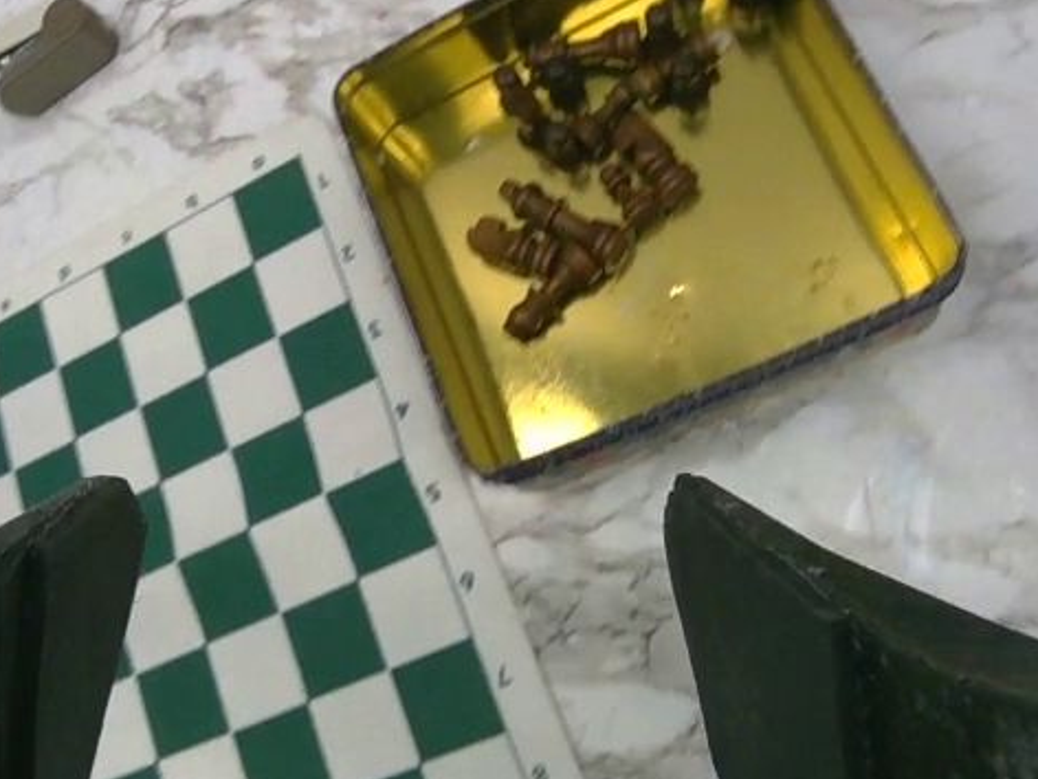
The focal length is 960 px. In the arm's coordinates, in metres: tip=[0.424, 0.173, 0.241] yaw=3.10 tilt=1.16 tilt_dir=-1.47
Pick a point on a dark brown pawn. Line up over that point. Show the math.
Dark brown pawn: at (539, 207)
Spot straight below the gripper: (612, 573)
Gap right in the image ~ -0.017 m
Gap up in the image ~ 0.138 m
Image right, in the arm's axes = (cos(yaw), sin(yaw)) = (cos(3.10), sin(3.10)) = (-0.999, 0.042)
Image up, in the arm's axes = (-sin(yaw), cos(yaw)) = (-0.042, -0.999)
Move = gap right * image right + gap up * image up = -0.017 * (-0.999, 0.042) + 0.138 * (-0.042, -0.999) = (0.011, -0.139) m
Target = tip + move = (0.424, 0.173) + (0.011, -0.139) = (0.435, 0.034) m
Distance to move = sqrt(0.011**2 + (-0.139)**2) = 0.139 m
Lined up to begin with (within 0.02 m)? 0.139 >= 0.02, so no
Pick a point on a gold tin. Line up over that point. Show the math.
Gold tin: at (812, 251)
Spot straight below the gripper: (612, 573)
Gap right in the image ~ 0.080 m
Gap up in the image ~ 0.111 m
Image right, in the arm's axes = (cos(yaw), sin(yaw)) = (cos(3.10), sin(3.10)) = (-0.999, 0.042)
Image up, in the arm's axes = (-sin(yaw), cos(yaw)) = (-0.042, -0.999)
Move = gap right * image right + gap up * image up = 0.080 * (-0.999, 0.042) + 0.111 * (-0.042, -0.999) = (-0.085, -0.108) m
Target = tip + move = (0.424, 0.173) + (-0.085, -0.108) = (0.339, 0.065) m
Distance to move = sqrt((-0.085)**2 + (-0.108)**2) = 0.137 m
Lined up to begin with (within 0.02 m)? 0.137 >= 0.02, so no
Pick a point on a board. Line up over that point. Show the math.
Board: at (339, 758)
Spot straight below the gripper: (612, 573)
Gap right in the image ~ -0.110 m
Gap up in the image ~ -0.068 m
Image right, in the arm's axes = (cos(yaw), sin(yaw)) = (cos(3.10), sin(3.10)) = (-0.999, 0.042)
Image up, in the arm's axes = (-sin(yaw), cos(yaw)) = (-0.042, -0.999)
Move = gap right * image right + gap up * image up = -0.110 * (-0.999, 0.042) + (-0.068) * (-0.042, -0.999) = (0.113, 0.063) m
Target = tip + move = (0.424, 0.173) + (0.113, 0.063) = (0.537, 0.236) m
Distance to move = sqrt(0.113**2 + 0.063**2) = 0.129 m
Lined up to begin with (within 0.02 m)? 0.129 >= 0.02, so no
